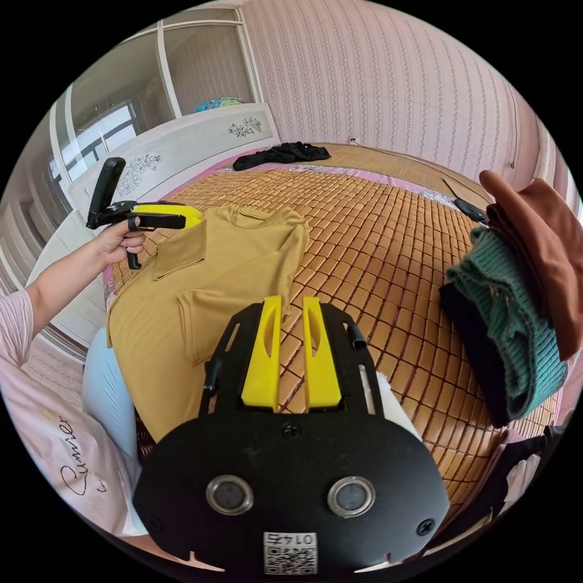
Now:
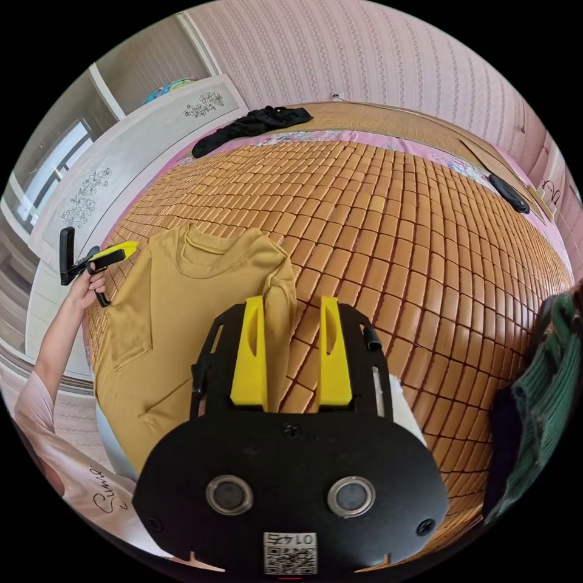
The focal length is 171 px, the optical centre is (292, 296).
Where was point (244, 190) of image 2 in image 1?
[280, 194]
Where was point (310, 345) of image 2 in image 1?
[314, 254]
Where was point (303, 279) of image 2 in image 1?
[313, 231]
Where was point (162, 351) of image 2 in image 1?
[213, 261]
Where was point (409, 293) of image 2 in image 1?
[369, 239]
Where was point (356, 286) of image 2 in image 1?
[341, 234]
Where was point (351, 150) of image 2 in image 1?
[351, 181]
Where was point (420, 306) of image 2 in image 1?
[375, 244]
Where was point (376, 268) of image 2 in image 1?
[352, 229]
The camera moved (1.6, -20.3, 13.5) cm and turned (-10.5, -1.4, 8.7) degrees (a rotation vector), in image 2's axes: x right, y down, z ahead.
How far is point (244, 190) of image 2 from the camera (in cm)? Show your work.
In image 1: (280, 194)
Lens distortion: too large to triangulate
Depth by eye ≈ 32.4 cm
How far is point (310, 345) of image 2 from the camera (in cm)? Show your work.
In image 1: (314, 254)
Lens distortion: small
With the camera's turn undone = (314, 254) rotated by (10.5, 1.4, -8.7) degrees = (310, 215)
Shift in y = 215 − 345 = -130 px
Pixels from centre = 215 − 296 = -81 px
Depth = (focal length × move down − pixels from centre × move ahead) ÷ shift = (171 × (-20.3) − (-81) × 13.5) ÷ (-130) = (-3471.3 − (-1093.5)) ÷ (-130) = -2377.8 ÷ (-130) = 18.3 cm
